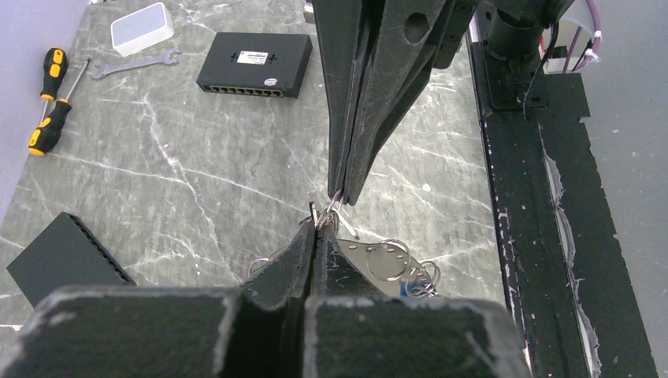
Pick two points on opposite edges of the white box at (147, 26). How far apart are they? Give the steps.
Real size ~ 11.1 cm
Edge pixels: (111, 42), (170, 17)
Size in the image = sqrt((170 - 111)**2 + (42 - 17)**2) = 64 px
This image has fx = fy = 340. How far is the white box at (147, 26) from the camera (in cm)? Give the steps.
Depth = focal length * real size / size in the image = 340 * 11.1 / 64 = 59.0 cm
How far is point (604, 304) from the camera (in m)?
0.34
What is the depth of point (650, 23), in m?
0.44
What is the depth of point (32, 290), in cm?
43.5
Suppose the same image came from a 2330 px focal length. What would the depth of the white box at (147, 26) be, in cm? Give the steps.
Depth = focal length * real size / size in the image = 2330 * 11.1 / 64 = 404.1 cm
